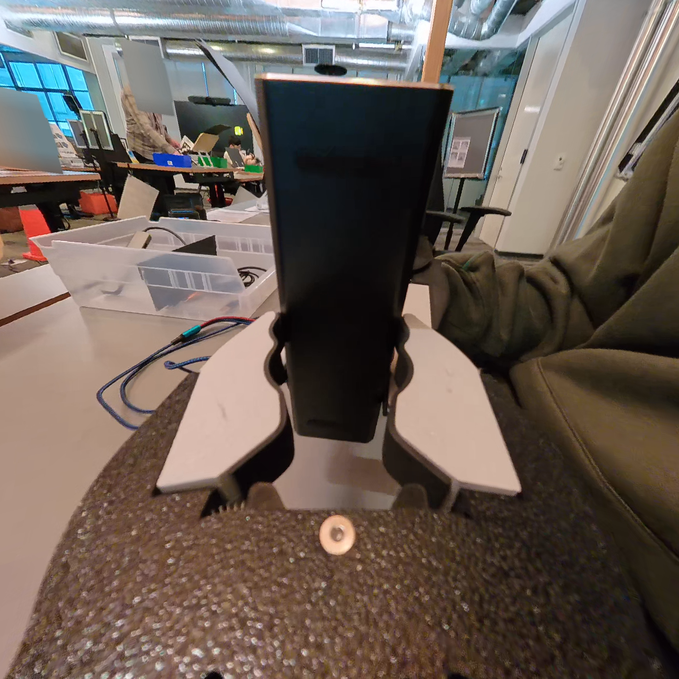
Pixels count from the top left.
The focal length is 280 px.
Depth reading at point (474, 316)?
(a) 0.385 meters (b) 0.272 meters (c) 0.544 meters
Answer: b
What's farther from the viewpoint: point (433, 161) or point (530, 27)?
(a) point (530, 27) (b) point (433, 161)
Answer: a
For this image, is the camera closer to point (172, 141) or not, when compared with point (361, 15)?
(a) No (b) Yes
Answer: b
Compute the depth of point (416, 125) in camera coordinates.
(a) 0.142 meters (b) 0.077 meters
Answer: b
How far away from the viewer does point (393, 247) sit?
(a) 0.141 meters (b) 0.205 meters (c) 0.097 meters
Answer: c
